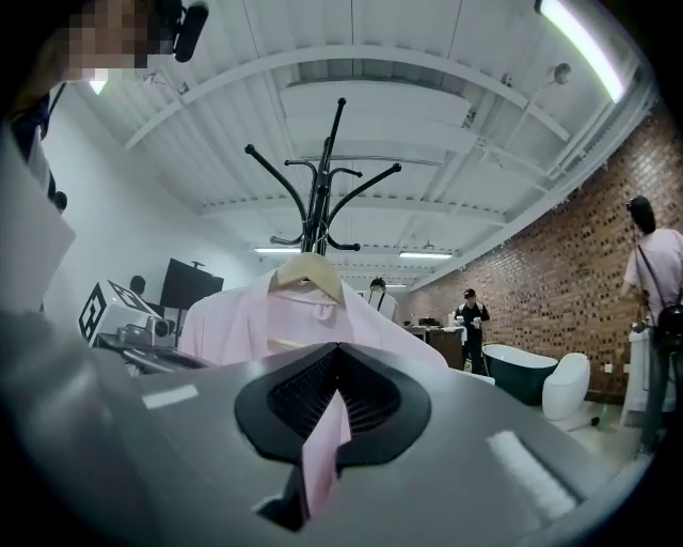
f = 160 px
In camera coordinates, the surface at column 196, row 207 has a depth of 241cm.
In camera coordinates, the surface at column 209, row 276 has a depth of 251cm.
In camera coordinates, the surface at column 372, row 142 has a depth of 119cm.
In camera coordinates, the surface at column 422, row 172 has a depth of 174cm.
In camera coordinates, the surface at column 438, row 147 has a depth of 110cm.
In camera coordinates, the surface at column 333, row 310 has a depth of 23cm.
